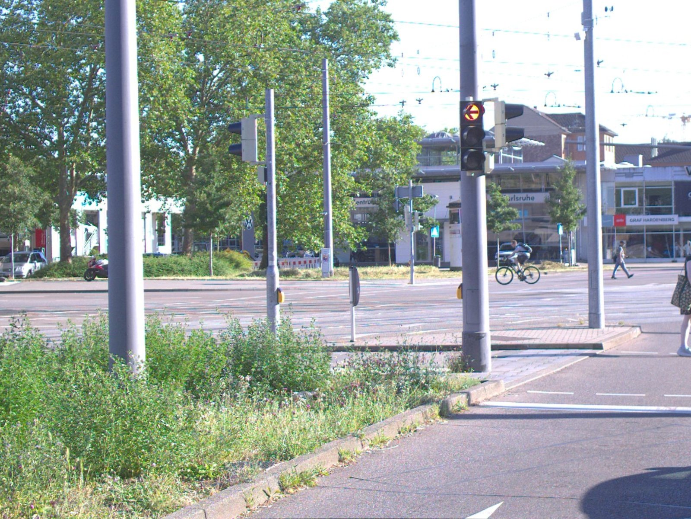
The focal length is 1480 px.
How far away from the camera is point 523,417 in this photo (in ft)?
42.5

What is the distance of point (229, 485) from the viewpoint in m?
8.80

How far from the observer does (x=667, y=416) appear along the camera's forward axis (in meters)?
13.2

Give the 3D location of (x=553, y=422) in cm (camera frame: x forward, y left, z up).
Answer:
(1273, -179, -139)

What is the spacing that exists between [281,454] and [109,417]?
126 centimetres

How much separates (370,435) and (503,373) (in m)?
6.59

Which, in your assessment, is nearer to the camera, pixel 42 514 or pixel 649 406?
pixel 42 514

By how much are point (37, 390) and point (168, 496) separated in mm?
2462

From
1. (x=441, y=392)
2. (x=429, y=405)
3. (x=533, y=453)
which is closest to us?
(x=533, y=453)

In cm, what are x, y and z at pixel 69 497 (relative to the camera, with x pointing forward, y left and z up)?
(785, 146, -125)

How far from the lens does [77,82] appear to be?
72.9 meters

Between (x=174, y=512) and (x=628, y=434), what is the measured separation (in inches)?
206

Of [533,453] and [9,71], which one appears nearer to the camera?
[533,453]

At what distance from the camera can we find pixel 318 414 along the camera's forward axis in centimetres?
1231

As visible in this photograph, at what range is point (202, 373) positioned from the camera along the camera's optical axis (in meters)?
13.3

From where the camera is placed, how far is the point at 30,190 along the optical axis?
68.8 metres

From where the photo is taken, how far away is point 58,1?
71.8 meters

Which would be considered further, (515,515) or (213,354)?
(213,354)

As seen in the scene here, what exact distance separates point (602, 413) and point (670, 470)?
3448 millimetres

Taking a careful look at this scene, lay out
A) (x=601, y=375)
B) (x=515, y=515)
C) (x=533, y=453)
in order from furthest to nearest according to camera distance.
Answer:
(x=601, y=375), (x=533, y=453), (x=515, y=515)

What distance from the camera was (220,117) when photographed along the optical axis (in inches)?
3146

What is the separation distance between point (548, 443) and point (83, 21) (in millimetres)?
63490

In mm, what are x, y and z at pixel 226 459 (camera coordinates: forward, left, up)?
(9370, 750, -1255)
